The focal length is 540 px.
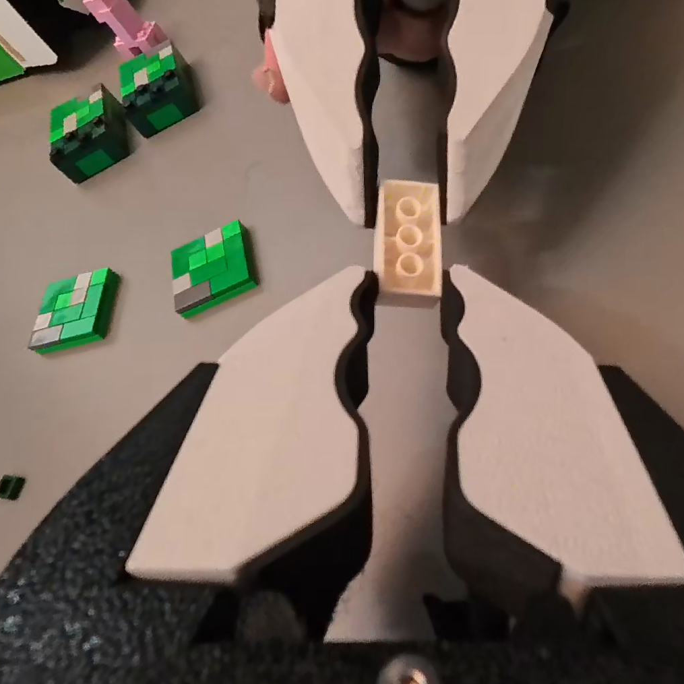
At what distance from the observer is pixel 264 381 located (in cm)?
9.4

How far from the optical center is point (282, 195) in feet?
0.759

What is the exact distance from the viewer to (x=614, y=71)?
0.189 meters

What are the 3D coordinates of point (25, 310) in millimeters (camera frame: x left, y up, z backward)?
(139, 16, -263)

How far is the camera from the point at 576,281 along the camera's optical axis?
16.0 centimetres

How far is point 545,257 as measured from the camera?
0.552ft

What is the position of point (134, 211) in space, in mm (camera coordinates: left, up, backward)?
(95, 63, -266)

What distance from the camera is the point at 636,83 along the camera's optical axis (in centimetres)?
18.3

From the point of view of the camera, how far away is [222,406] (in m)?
0.090

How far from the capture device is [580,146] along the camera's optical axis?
0.181 metres

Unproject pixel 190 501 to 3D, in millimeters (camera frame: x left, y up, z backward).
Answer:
(19, -20, -75)

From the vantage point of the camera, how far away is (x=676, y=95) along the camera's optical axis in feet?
0.570
